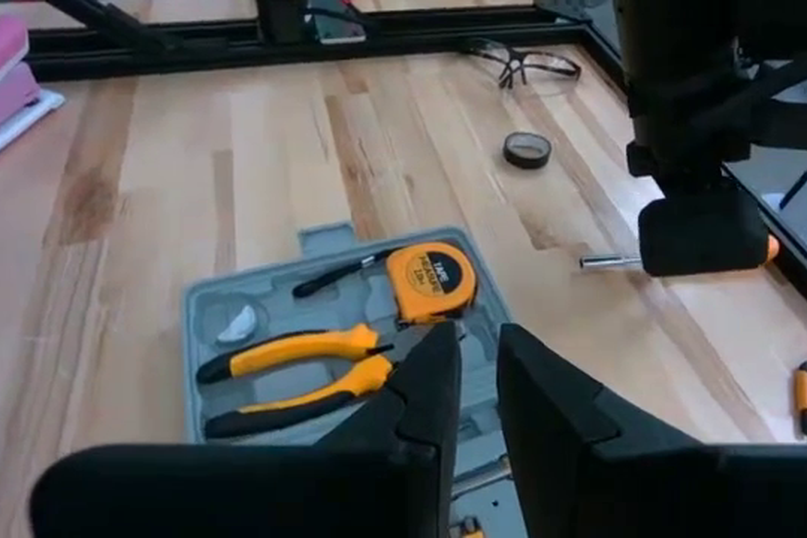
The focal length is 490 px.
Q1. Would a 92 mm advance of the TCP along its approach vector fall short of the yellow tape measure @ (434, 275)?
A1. yep

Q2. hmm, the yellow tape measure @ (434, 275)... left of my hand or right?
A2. I'm going with left.

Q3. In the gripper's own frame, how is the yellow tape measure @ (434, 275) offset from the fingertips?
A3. The gripper should go 20 mm to the left, 68 mm down and 222 mm forward.

